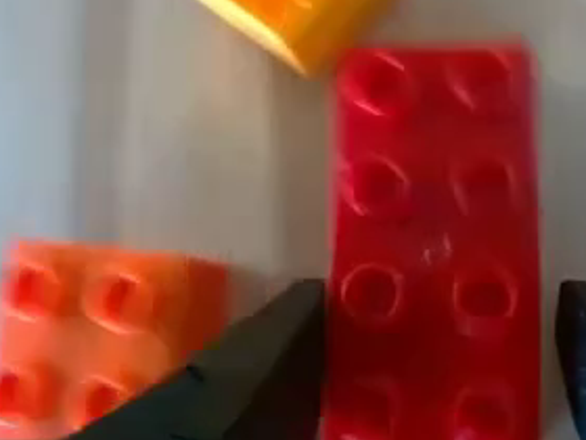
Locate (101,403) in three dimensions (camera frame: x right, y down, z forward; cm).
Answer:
(-2.8, 2.7, 10.8)

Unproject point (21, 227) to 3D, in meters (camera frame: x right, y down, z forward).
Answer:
(-0.053, 0.001, 0.144)

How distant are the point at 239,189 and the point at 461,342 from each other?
5.5 cm

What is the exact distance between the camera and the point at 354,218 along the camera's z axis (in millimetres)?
100

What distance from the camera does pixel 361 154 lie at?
0.328ft

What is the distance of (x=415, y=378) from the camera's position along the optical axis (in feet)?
0.312

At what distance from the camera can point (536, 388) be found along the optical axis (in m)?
0.092

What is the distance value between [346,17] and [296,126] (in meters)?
0.023

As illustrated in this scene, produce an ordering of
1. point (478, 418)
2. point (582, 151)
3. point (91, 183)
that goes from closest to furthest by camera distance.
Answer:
1. point (478, 418)
2. point (582, 151)
3. point (91, 183)

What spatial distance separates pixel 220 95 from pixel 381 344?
0.063 m

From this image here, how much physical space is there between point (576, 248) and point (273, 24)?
0.206 ft

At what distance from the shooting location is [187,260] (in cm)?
11.0

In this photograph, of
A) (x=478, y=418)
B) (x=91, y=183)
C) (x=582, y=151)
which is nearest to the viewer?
(x=478, y=418)

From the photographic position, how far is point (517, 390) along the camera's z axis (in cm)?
9.2

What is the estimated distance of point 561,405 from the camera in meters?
0.108

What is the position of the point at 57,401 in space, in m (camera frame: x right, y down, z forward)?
(-0.036, 0.028, 0.111)

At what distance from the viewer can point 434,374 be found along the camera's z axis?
0.310 feet

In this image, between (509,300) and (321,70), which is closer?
(509,300)

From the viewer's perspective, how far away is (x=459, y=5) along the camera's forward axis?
0.403ft

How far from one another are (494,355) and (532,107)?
0.119ft

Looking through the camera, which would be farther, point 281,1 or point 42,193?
point 42,193

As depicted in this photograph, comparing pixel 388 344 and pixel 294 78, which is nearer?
pixel 388 344

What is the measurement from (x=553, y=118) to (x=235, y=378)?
0.075 m
